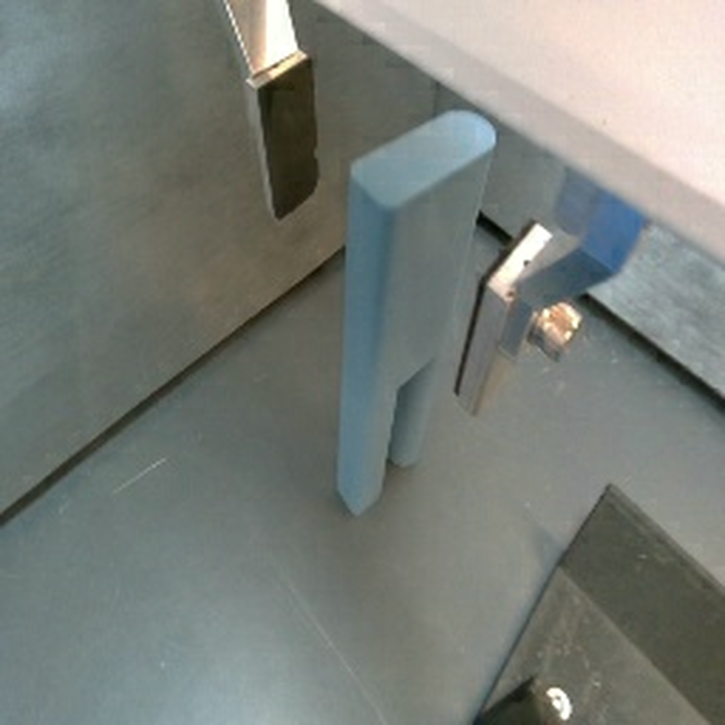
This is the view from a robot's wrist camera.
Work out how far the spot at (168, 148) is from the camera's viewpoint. 258 millimeters
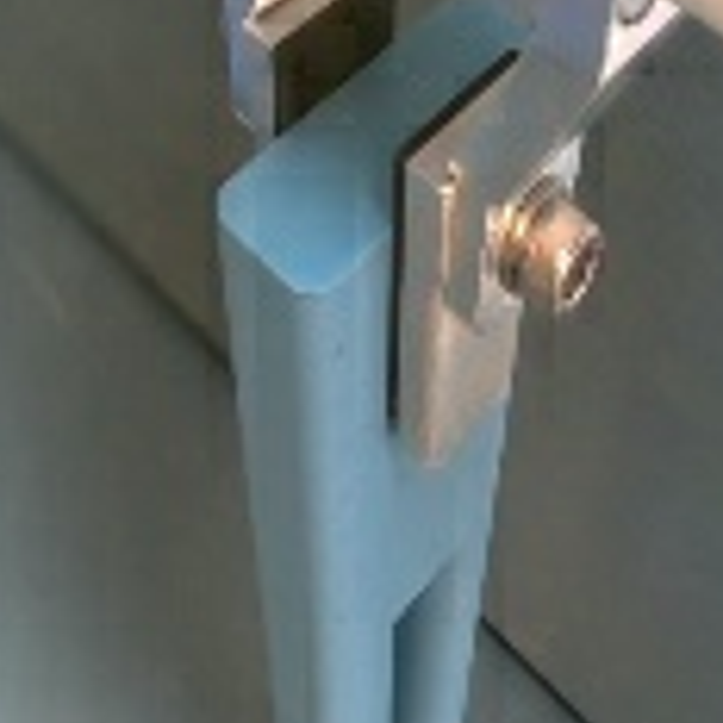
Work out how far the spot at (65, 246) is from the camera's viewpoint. 377 millimeters
